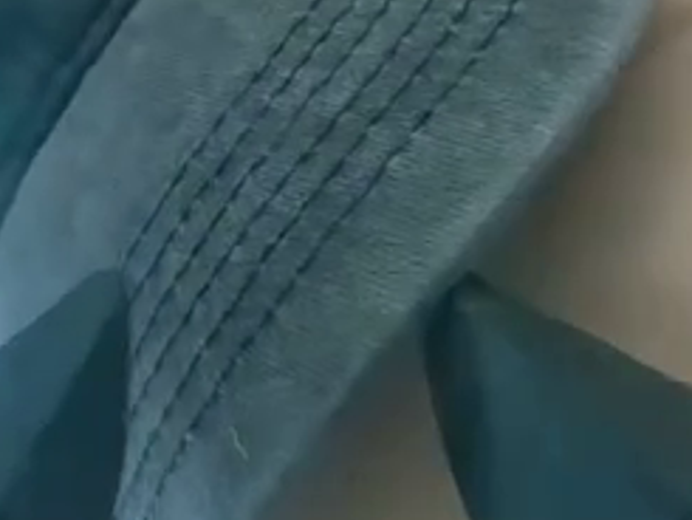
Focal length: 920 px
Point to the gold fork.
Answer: No gold fork in this image
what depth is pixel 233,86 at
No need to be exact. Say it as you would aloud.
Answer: Fourteen centimetres
